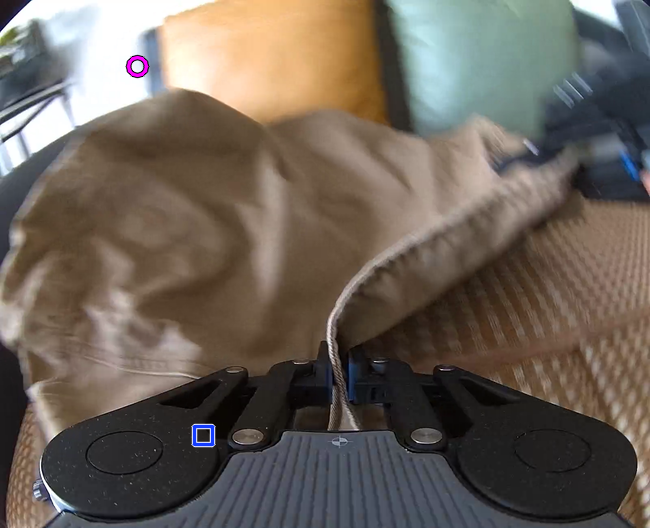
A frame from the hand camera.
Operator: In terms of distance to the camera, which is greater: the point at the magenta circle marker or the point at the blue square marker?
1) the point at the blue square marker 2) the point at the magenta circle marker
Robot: 2
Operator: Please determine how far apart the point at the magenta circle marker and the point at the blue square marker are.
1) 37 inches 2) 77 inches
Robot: 1
